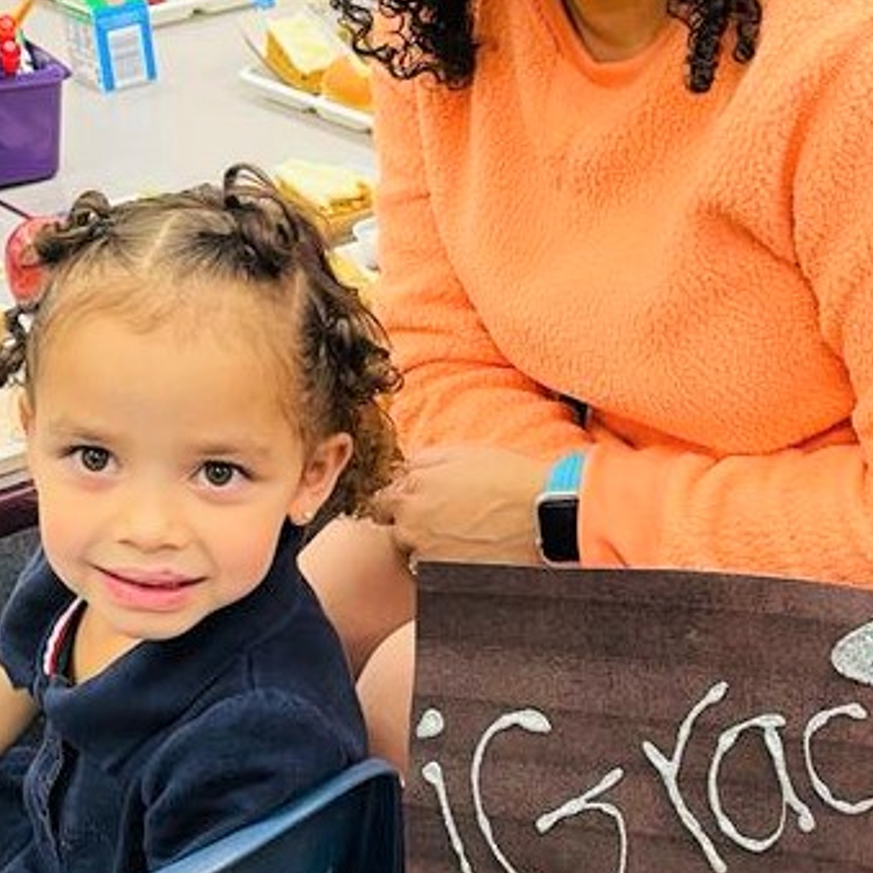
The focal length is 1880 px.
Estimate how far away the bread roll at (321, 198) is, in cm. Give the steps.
Opposite edges: (280, 164), (349, 237)
Physical span: about 8.8 cm
Span in pixels = sqrt((349 - 280)^2 + (237 - 164)^2) = 100 px
Depth = focal length * physical span / span in pixels = 1880 * 8.8 / 100 = 165.4 cm
